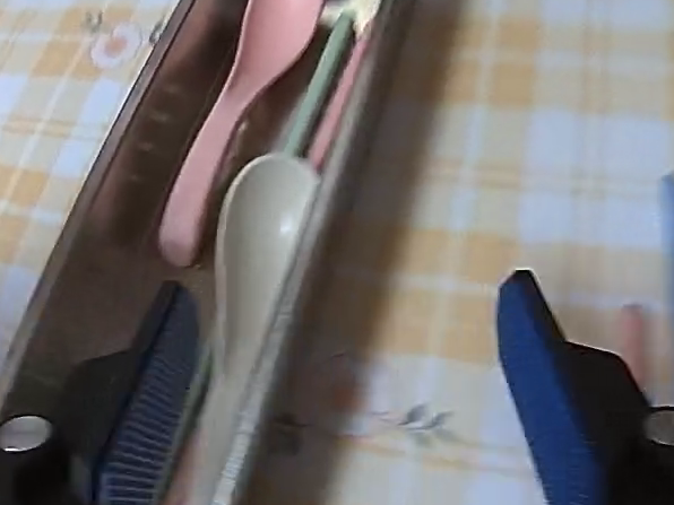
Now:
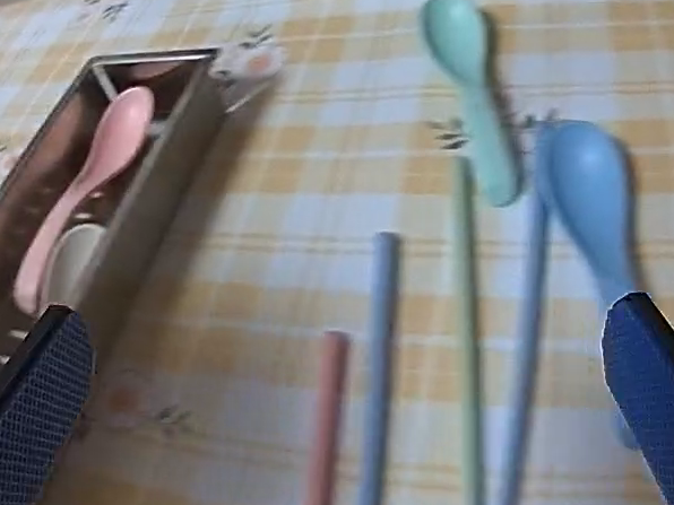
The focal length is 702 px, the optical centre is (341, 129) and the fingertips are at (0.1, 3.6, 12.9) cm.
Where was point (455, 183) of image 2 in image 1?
out of view
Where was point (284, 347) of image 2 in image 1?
[565, 322]
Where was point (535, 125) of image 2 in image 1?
out of view
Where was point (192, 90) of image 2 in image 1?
out of view
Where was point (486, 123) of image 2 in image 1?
out of view
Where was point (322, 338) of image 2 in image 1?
[617, 310]
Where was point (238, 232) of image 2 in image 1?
[470, 159]
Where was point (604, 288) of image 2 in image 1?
out of view
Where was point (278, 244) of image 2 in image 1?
[530, 180]
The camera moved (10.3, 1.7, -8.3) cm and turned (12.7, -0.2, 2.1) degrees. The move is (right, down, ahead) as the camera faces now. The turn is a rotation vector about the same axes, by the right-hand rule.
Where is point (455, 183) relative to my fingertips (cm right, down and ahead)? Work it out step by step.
Same point in image 1: out of view, so can't triangulate
Estimated depth ≈ 32.5 cm
Right of the camera = (x - centre x) × depth / focal length = (455 - 341) × 32.5 / 702 = 5.3 cm
Down from the camera = (y - centre y) × depth / focal length = (183 - 129) × 32.5 / 702 = 2.5 cm
Offset = (right, down, depth) - fingertips = (5.3, 2.5, 32.5) - (0.1, 3.6, 12.9) = (5.2, -1.1, 19.6) cm
Between the fingers? no
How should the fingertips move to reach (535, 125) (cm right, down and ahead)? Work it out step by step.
Same point in image 1: out of view, so can't triangulate
Estimated depth ≈ 34.2 cm
Right of the camera ≈ 9.7 cm
Down from the camera ≈ -0.2 cm
Offset = (right, down, depth) - fingertips = (9.7, -0.2, 34.2) - (0.1, 3.6, 12.9) = (9.6, -3.8, 21.3) cm
Between the fingers? no
